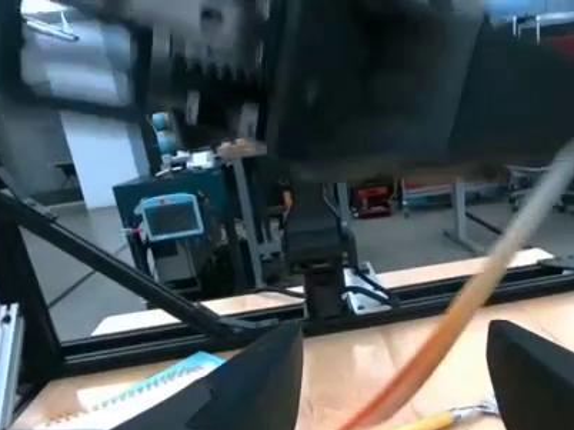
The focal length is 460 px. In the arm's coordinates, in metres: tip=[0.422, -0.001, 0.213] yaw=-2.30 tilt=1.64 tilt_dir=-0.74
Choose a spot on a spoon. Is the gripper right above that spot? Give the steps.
Spoon: at (421, 426)
Where the gripper would land: below the picture
Gap right in the picture: about 0.023 m
Gap up in the picture: about 0.241 m
Picture right, in the arm's axes = (cos(yaw), sin(yaw)) = (cos(-2.30), sin(-2.30)) = (-0.666, -0.746)
Picture up, in the arm's axes = (-sin(yaw), cos(yaw)) = (0.746, -0.666)
Move = gap right * picture right + gap up * picture up = 0.023 * (-0.666, -0.746) + 0.241 * (0.746, -0.666) = (0.164, -0.178) m
Goal = tip + move = (0.422, -0.001) + (0.164, -0.178) = (0.586, -0.179) m
Length of the move = sqrt(0.164^2 + (-0.178)^2) = 0.242 m
Lined up (within 0.02 m)? 0.242 >= 0.02, so no
